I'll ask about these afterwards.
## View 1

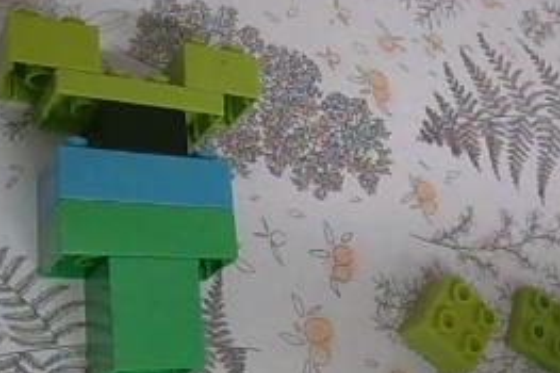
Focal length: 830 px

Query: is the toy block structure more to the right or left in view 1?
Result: left
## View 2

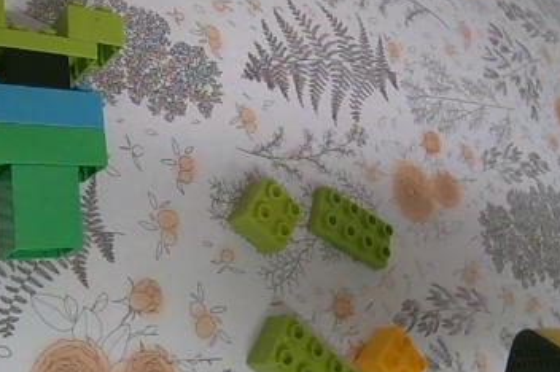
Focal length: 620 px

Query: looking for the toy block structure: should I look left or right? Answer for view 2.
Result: left
